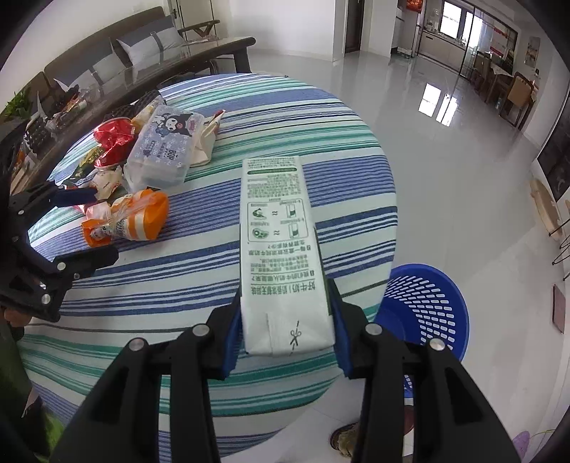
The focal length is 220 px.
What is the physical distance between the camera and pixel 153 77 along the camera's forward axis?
0.41 meters

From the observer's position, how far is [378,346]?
0.218ft

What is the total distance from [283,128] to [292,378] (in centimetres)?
24.9

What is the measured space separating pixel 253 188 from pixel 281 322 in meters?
0.07

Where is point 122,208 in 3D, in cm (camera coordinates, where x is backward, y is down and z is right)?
(-14.4, -2.4, -13.5)

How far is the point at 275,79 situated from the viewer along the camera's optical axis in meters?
0.34

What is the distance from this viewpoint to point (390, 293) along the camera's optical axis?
1.530 ft

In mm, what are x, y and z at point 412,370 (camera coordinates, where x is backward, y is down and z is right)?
(-60, 50, 48)

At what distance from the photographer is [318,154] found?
212mm

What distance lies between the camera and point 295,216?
0.353 ft

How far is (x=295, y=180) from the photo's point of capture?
0.12 meters

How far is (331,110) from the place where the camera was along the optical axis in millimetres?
265

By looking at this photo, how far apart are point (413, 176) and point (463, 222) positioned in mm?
314

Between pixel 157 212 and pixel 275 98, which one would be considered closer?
pixel 157 212

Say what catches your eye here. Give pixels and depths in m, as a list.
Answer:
- bag (139, 217): 0.141 m
- blue perforated basket (424, 306): 0.423 m

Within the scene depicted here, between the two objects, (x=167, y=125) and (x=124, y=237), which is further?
(x=167, y=125)

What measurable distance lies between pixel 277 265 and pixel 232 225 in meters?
0.09
